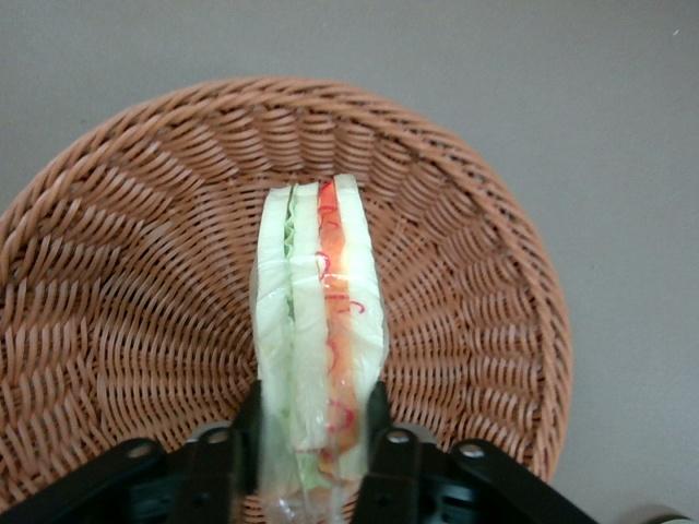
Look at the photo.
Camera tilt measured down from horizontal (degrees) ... 85
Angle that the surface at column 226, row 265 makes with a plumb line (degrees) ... 89
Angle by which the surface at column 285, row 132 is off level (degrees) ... 59
